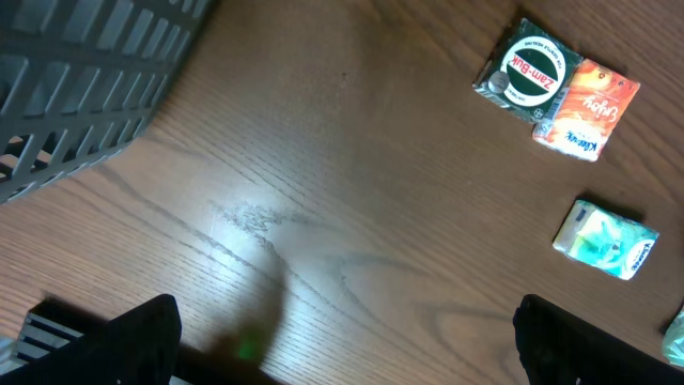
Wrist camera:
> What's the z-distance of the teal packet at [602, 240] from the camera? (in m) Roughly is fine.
It's roughly 0.32 m from the lens.
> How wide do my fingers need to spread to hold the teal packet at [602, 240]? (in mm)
Something like 51 mm.
